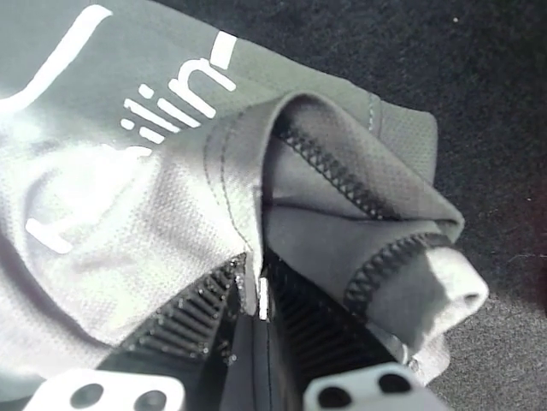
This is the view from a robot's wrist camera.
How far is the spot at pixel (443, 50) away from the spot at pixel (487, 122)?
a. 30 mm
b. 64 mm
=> a
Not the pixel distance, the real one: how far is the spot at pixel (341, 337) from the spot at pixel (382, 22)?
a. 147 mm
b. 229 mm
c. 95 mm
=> c
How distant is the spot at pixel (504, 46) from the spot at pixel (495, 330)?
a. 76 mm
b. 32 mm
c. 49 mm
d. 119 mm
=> d
